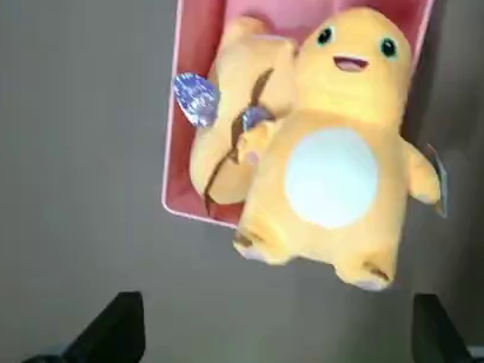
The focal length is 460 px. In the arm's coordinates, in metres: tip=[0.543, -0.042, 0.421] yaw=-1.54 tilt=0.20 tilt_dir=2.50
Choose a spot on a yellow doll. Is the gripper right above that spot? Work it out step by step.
Yellow doll: pixel (336, 175)
Where the gripper would land: (336, 134)
Gap right in the image ≈ 0.001 m
Gap up in the image ≈ -0.029 m
Image right, in the arm's axes = (cos(yaw), sin(yaw)) = (cos(-1.54), sin(-1.54)) = (0.031, -1.000)
Image up, in the arm's axes = (-sin(yaw), cos(yaw)) = (1.000, 0.031)
Move = gap right * image right + gap up * image up = 0.001 * (0.031, -1.000) + (-0.029) * (1.000, 0.031) = (-0.029, -0.002) m
Goal = tip + move = (0.543, -0.042) + (-0.029, -0.002) = (0.514, -0.044) m
Length of the move = sqrt((-0.029)^2 + (-0.002)^2) = 0.029 m
Lined up (within 0.02 m)? 0.029 >= 0.02, so no
